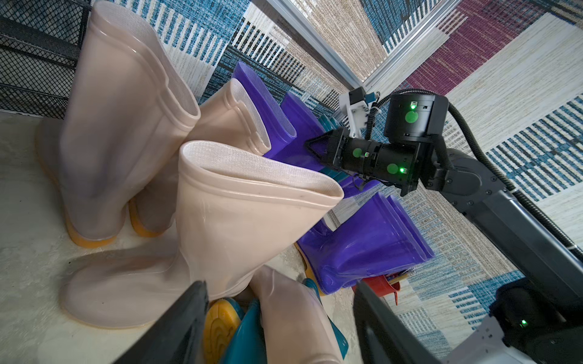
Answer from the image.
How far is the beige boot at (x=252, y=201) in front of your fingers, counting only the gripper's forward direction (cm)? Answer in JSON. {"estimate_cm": 8.3}
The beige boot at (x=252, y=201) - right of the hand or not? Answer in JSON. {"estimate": false}
